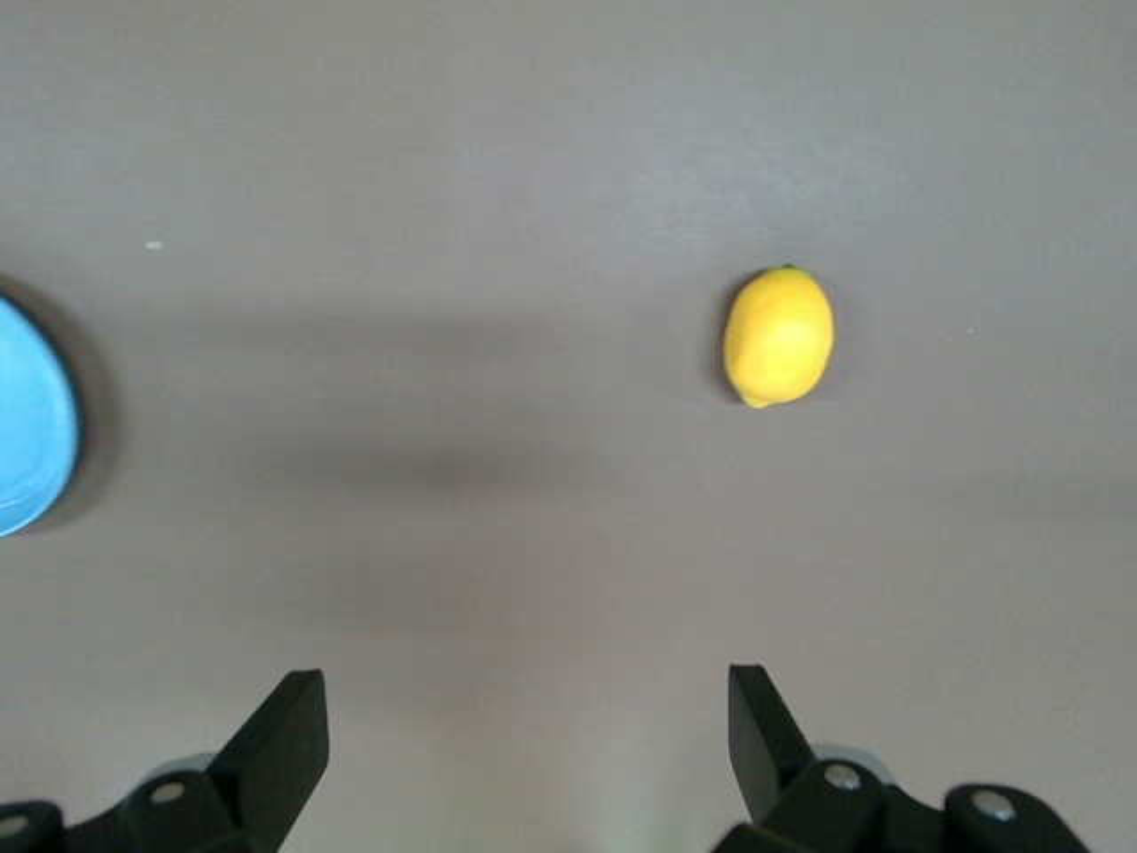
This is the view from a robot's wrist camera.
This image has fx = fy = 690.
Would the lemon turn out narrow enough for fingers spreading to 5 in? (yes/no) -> Yes
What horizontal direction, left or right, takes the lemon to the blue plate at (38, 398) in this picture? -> Left
